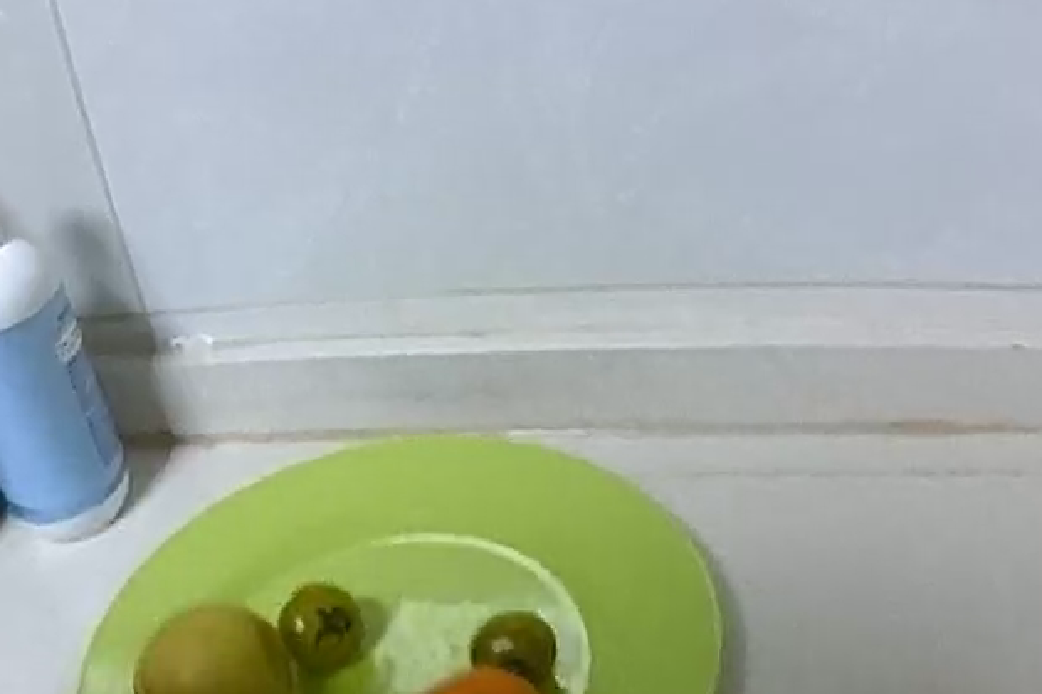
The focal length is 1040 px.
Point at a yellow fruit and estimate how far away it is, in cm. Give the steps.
Pixel: (212, 678)
Edges: (133, 678), (293, 678)
Size in pixels = 293 - 133 = 160 px
True size ≈ 5.1 cm
Depth = focal length · true size / size in pixels = 1040 · 5.1 / 160 = 33.1 cm
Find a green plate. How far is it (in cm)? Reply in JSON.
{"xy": [446, 533], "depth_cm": 40.1}
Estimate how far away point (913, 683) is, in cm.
31.9
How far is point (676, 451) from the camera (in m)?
0.436
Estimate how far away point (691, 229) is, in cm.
40.2
